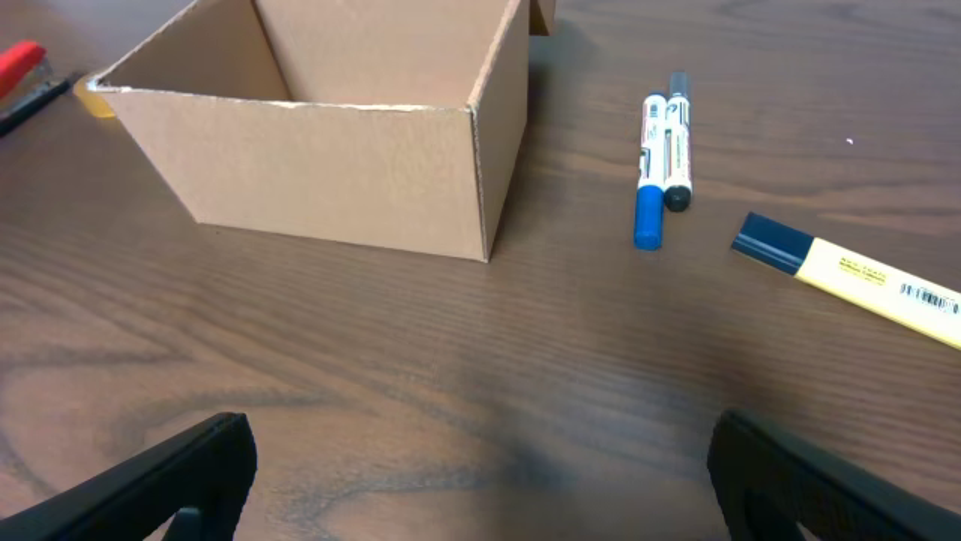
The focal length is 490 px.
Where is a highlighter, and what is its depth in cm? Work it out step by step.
Location: (889, 292)
Edge pixels: (845, 298), (864, 255)
Size in the image = sqrt((864 - 845)^2 + (298 - 255)^2) = 47 px
True size: about 2.3 cm
Distance = focal length * true size / size in the image = 490 * 2.3 / 47 = 24.0 cm
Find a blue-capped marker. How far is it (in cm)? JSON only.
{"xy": [649, 215], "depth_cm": 26.9}
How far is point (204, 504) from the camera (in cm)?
8.3
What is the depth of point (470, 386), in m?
0.227
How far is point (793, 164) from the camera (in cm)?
30.6
